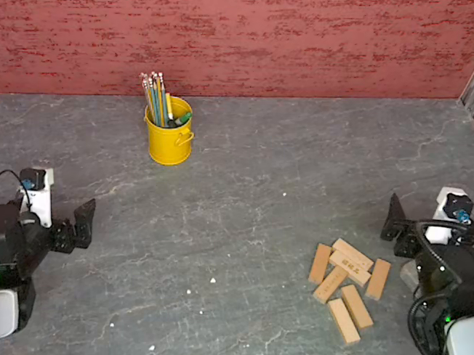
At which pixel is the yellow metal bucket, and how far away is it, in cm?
(169, 144), 106.0 cm
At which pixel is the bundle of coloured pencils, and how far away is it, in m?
(161, 107), 1.053 m
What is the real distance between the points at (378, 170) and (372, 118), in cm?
15.2
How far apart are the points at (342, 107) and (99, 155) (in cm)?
57.2
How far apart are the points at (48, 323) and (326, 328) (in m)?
0.475
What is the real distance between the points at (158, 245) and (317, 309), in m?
0.309
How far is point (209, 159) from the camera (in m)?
1.137
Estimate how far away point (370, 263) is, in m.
0.962
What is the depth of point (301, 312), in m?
0.917
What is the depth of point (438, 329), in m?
0.712
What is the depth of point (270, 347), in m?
0.877
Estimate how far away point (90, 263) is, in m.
0.973
